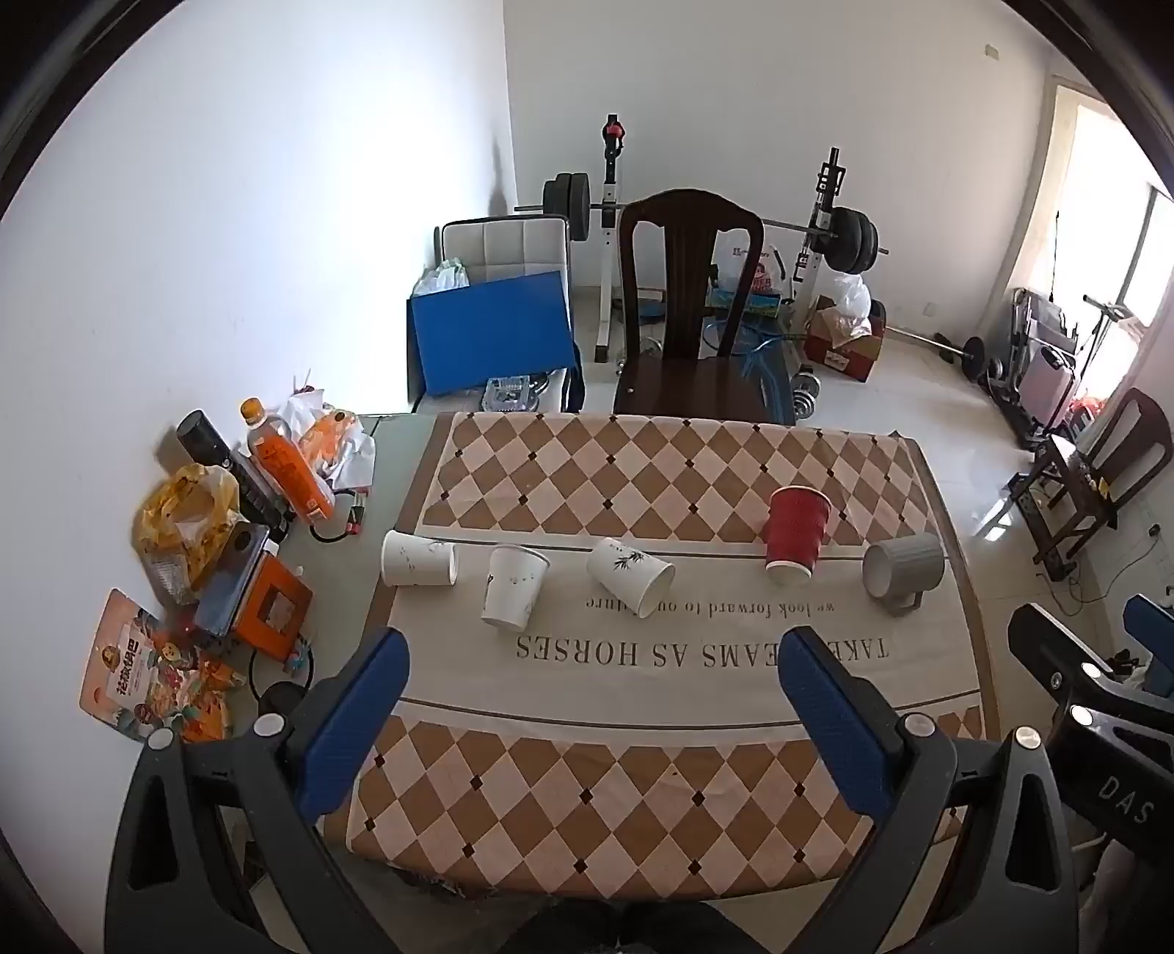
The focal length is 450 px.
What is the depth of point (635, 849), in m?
0.38
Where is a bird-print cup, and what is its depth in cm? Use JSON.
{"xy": [409, 561], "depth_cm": 53.3}
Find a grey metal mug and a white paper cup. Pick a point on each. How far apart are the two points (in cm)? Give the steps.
Grey metal mug: pixel (902, 568), depth: about 48.9 cm
White paper cup: pixel (637, 577), depth: about 51.0 cm
Difference in the image plane: about 36.1 cm
Depth difference = 51.0 - 48.9 = 2.1 cm
Distance = sqrt(difference in the image plane^2 + depth difference^2) = sqrt(36.1^2 + 2.1^2) = 36.2 cm
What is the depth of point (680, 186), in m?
1.81
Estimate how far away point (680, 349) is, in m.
1.40
